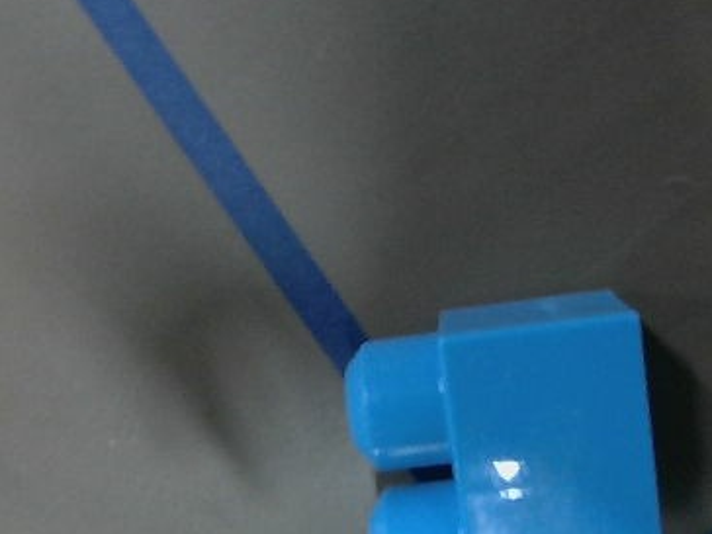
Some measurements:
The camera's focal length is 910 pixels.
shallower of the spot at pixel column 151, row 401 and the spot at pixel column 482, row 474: spot at pixel column 482, row 474
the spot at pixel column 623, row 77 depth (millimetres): 190
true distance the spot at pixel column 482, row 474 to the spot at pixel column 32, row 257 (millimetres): 111
